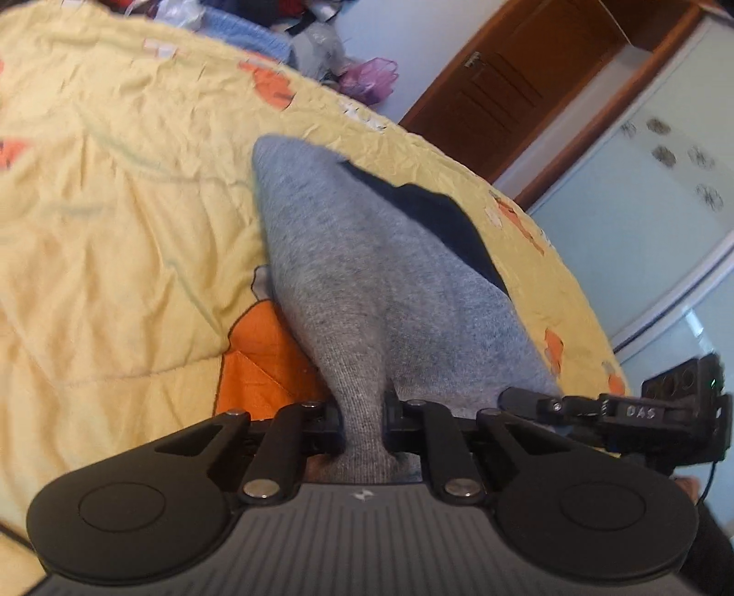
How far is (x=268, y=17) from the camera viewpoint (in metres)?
1.08

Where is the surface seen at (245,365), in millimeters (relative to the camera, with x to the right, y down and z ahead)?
(-56, 29, 157)

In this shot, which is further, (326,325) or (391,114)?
(391,114)

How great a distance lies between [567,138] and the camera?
2040 millimetres

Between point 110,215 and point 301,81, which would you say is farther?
point 301,81

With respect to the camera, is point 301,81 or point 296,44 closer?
point 301,81

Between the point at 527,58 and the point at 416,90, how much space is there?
0.86 m

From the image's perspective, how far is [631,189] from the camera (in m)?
0.95

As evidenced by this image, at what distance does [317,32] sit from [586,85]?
6.688 feet

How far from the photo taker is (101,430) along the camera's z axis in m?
0.10

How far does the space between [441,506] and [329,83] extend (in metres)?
2.03

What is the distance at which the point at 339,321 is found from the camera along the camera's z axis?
0.15 m

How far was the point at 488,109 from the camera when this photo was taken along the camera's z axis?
2076mm

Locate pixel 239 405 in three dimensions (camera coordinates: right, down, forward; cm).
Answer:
(-5.5, 4.5, 14.2)

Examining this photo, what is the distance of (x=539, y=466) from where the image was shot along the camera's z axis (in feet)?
0.20

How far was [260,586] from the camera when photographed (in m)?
0.04

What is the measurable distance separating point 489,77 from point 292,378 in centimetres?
252.3

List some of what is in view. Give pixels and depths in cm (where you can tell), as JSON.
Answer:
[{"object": "yellow bedspread", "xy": [114, 206], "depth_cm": 15.5}, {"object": "small grey knitted garment", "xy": [349, 275]}, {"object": "brown wooden door", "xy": [514, 78], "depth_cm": 187.0}]
